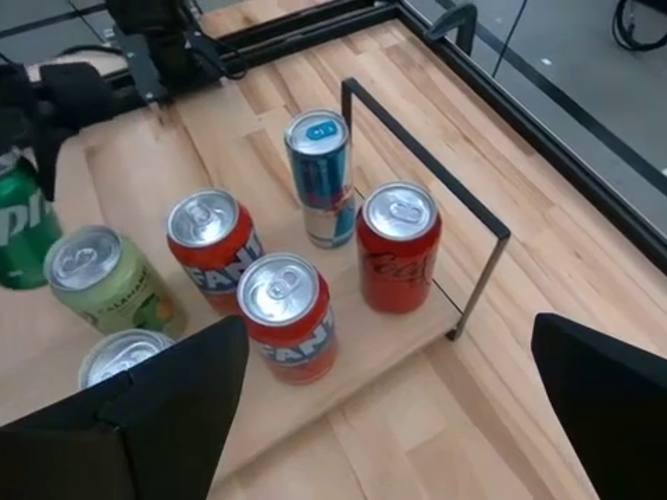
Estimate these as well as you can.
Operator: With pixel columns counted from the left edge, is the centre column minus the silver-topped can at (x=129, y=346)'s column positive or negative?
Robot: positive
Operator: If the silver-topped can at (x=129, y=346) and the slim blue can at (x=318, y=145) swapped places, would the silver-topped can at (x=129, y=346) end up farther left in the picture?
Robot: no
